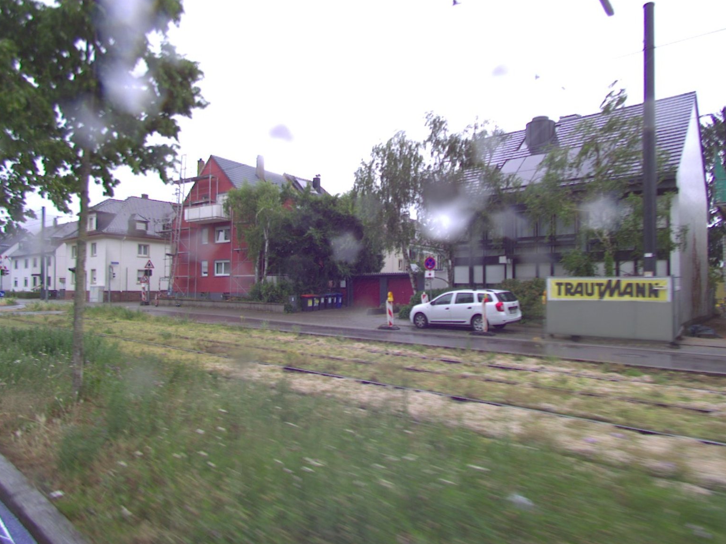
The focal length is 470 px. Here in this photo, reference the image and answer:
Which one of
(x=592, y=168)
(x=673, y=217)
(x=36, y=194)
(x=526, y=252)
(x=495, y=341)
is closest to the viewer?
(x=36, y=194)

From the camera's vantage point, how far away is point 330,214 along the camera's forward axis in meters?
31.3

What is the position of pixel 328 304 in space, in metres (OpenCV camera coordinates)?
(-2.37, 2.13, 31.79)

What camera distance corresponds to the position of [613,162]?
1772cm

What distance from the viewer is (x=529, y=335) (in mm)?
16431

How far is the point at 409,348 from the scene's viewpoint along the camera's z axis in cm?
1194

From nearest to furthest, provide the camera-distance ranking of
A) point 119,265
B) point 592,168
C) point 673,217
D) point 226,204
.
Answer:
1. point 673,217
2. point 592,168
3. point 226,204
4. point 119,265

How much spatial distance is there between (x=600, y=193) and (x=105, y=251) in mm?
45802

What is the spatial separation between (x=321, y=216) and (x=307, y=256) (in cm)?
284

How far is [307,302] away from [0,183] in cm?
2090

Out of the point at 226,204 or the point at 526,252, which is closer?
the point at 526,252

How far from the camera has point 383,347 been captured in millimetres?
12472

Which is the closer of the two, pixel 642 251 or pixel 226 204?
pixel 642 251

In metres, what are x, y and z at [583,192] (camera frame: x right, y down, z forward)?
(10.31, -3.61, 21.95)

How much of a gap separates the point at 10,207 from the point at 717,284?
124ft

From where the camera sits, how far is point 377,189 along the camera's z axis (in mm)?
25243

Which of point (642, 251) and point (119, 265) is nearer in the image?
point (642, 251)

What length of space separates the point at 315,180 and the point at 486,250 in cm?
2725

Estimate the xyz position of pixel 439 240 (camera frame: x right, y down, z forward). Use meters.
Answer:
(3.90, -1.57, 24.02)

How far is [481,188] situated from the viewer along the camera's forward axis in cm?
2179

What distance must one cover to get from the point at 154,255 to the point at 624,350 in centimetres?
4943

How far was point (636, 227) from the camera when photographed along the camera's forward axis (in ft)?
57.3

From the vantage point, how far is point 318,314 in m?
30.6
